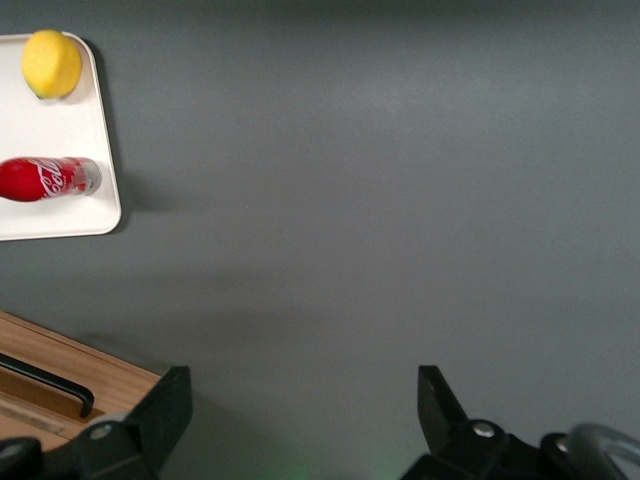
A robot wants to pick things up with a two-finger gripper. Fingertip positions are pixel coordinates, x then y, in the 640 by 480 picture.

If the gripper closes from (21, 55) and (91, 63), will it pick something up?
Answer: Yes

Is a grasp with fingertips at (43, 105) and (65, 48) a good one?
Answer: No

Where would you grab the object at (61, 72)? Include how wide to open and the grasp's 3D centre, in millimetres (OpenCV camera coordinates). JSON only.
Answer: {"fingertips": [[24, 38], [92, 66]], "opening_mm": 85, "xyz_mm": [-336, -238, 483]}

